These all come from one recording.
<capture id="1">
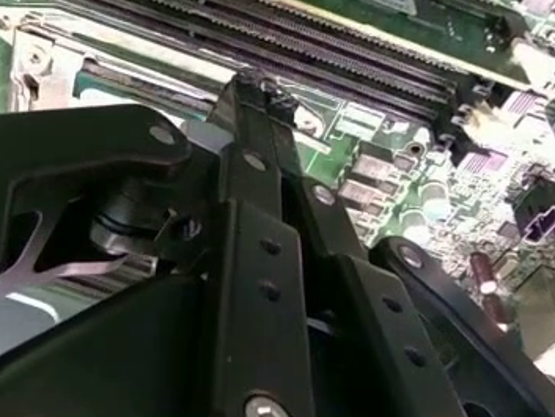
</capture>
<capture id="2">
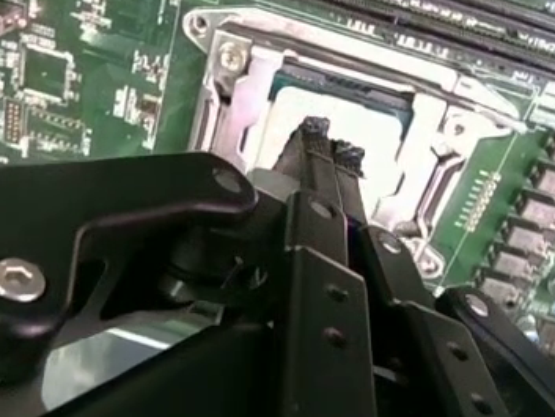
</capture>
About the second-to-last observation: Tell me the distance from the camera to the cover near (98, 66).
The cover near (98, 66) appears at a camera distance of 0.17 m.
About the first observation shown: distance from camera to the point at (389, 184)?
The distance from the camera to the point at (389, 184) is 0.20 m.
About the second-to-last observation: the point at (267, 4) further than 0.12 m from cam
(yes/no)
Yes
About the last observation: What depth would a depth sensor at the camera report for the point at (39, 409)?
The estimated depth of the point at (39, 409) from the camera is 0.07 m.
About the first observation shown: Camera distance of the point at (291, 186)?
The camera's distance to the point at (291, 186) comes out to 0.12 m.
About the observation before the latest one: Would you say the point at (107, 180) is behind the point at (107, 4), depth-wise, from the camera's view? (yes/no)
No
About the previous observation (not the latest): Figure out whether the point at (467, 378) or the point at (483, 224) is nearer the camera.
Of the point at (483, 224) and the point at (467, 378), the camera is closer to the point at (467, 378).
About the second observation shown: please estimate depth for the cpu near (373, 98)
The picture puts the cpu near (373, 98) at a depth of 0.18 m.
